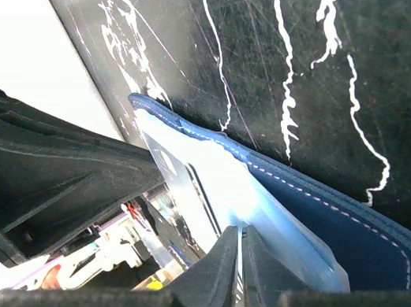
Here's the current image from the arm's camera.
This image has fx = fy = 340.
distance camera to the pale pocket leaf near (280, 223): 112 mm
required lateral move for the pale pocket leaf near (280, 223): right
